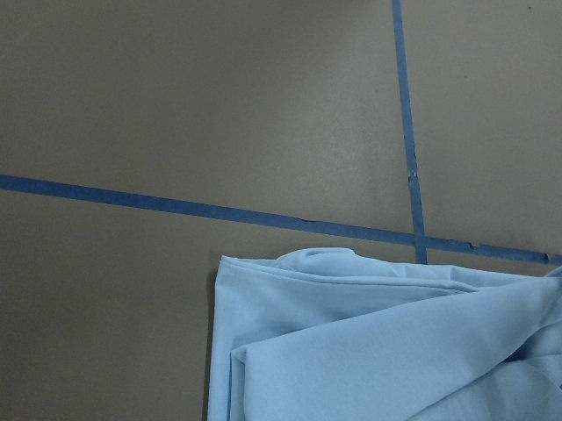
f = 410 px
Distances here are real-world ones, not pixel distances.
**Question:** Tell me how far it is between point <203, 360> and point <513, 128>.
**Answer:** 36.7 cm.

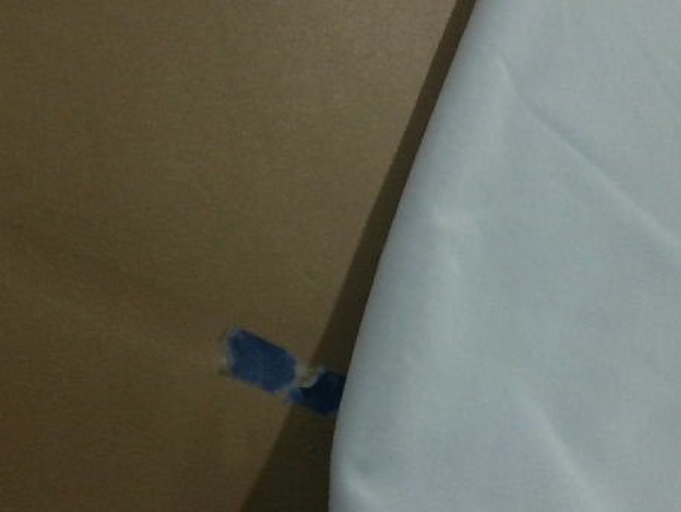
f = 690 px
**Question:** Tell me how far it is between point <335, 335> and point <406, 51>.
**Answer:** 7.3 cm.

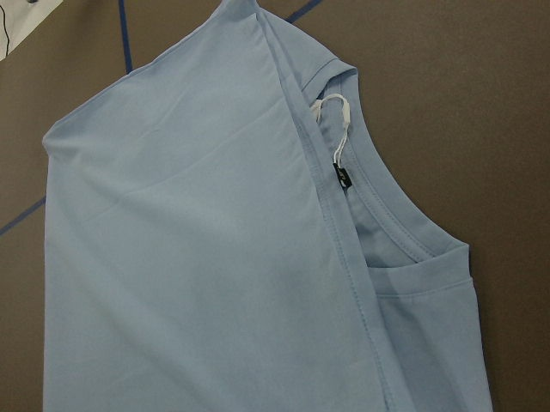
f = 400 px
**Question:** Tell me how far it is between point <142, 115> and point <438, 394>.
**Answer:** 38.4 cm.

